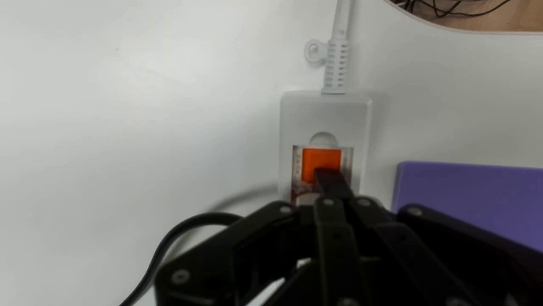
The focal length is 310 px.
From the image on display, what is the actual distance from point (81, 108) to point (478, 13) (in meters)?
1.024

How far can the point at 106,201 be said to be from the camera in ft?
0.785

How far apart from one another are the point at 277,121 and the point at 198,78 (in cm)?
6.0

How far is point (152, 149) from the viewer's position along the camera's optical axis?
0.224 m

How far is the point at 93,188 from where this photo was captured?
0.237 metres

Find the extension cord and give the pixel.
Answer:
(325,116)

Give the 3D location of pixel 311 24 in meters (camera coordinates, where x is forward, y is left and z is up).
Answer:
(0.191, -0.024, 0.079)

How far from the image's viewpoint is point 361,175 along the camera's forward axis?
0.181 metres

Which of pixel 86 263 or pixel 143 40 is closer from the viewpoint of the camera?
pixel 143 40

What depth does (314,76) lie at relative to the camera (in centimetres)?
20.0

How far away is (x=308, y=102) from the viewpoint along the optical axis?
0.170 m

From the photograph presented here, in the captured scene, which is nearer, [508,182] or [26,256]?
[508,182]

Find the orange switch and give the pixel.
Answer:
(321, 158)

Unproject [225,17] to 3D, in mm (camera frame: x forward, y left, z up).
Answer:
(194, 30, 85)

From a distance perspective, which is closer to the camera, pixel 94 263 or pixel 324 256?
pixel 324 256

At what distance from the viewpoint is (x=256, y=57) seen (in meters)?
0.199

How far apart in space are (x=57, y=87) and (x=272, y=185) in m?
0.165

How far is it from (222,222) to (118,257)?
0.103m

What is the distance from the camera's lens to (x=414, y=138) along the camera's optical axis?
20.7 cm
